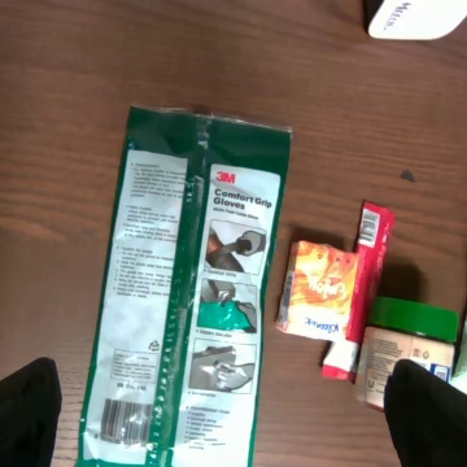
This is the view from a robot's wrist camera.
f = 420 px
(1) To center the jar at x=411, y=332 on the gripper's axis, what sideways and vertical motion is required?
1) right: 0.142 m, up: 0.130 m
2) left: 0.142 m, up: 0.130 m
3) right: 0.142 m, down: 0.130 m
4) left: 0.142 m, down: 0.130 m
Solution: 3) right: 0.142 m, down: 0.130 m
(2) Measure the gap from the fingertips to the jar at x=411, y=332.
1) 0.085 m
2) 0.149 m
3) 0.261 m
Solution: 3) 0.261 m
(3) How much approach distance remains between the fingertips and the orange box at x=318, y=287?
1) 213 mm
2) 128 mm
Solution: 1) 213 mm
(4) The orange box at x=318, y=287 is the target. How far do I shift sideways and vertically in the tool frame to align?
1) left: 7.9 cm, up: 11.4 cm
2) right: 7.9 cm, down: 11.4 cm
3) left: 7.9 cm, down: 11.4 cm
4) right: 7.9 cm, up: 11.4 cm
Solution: 2) right: 7.9 cm, down: 11.4 cm
